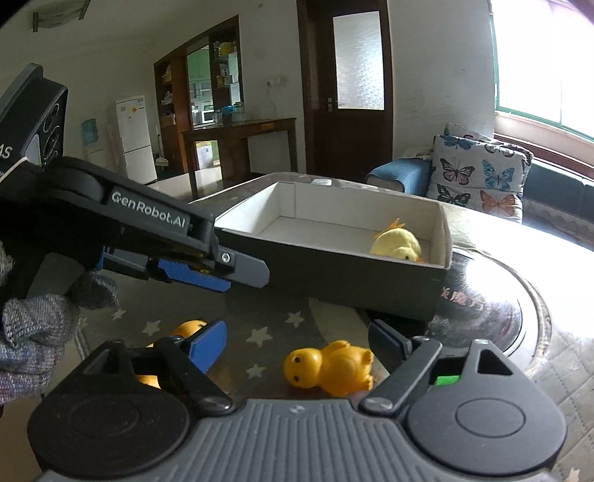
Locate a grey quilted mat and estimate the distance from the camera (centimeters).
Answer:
(267, 315), 28.9 centimeters

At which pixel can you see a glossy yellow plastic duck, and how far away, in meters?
(329, 369), 0.191 meters

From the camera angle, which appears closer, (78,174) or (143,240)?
(78,174)

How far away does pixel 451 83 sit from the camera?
4.558 ft

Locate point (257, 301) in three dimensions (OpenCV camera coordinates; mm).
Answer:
(-45, 52, 309)

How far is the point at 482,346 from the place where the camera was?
7.5cm

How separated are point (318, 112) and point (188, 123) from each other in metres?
2.563

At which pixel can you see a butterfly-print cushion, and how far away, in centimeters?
(479, 174), 125.6 centimeters

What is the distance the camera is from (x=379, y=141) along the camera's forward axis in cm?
215.1

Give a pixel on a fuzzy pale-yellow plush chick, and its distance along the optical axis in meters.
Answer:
[397, 243], 0.299 meters

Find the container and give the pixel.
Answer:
[442, 237]

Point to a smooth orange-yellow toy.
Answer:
(188, 328)

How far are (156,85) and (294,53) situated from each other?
2851mm

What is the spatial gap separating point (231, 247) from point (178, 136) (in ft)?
14.014

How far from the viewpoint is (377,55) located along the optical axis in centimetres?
185.4

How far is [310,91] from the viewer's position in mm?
2145

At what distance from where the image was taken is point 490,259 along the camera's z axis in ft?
1.180

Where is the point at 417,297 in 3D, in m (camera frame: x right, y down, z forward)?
(0.119, 0.041, 0.251)

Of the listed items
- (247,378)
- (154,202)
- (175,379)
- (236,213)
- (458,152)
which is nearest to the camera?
(175,379)

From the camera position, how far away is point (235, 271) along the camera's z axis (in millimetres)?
159

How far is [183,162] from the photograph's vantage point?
149.07 inches

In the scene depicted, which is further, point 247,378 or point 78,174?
point 247,378

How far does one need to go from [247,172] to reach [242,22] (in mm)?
1789
